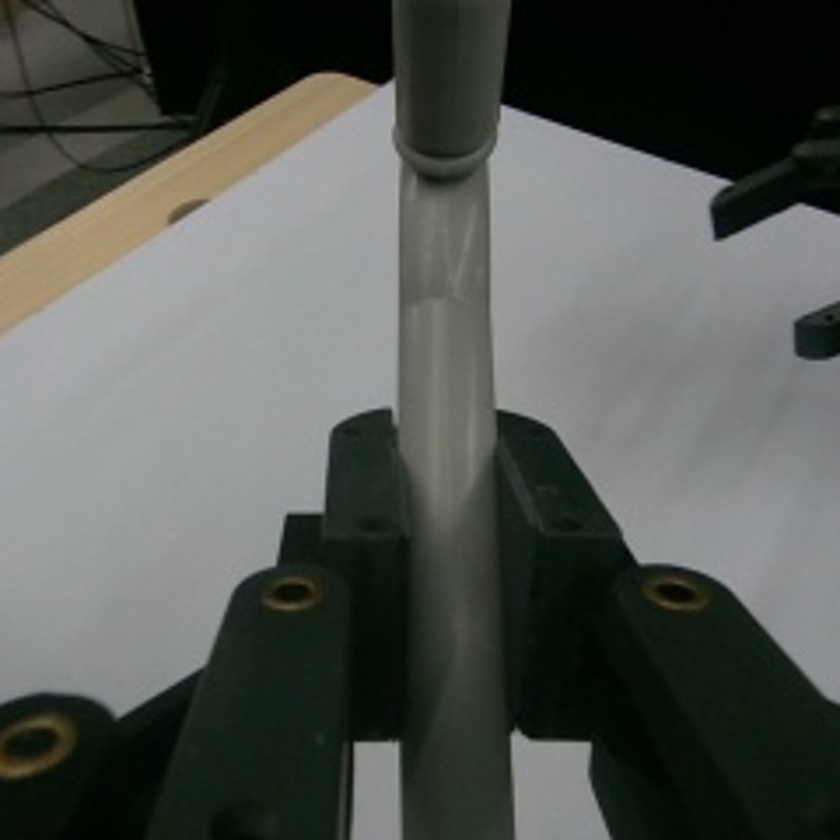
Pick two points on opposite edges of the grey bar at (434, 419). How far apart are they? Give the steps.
True size ≈ 1.3 cm
Endpoints: (395, 420), (493, 419)
Size in the image = √((493 - 395)² + (420 - 419)²) = 98 px
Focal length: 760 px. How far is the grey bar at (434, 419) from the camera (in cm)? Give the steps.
Depth = focal length · true size / size in the image = 760 · 1.3 / 98 = 10.1 cm
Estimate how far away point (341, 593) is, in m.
0.071
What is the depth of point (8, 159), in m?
1.788
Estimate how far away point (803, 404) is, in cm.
41.9
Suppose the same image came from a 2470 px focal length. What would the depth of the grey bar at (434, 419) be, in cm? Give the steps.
Depth = focal length · true size / size in the image = 2470 · 1.3 / 98 = 32.8 cm
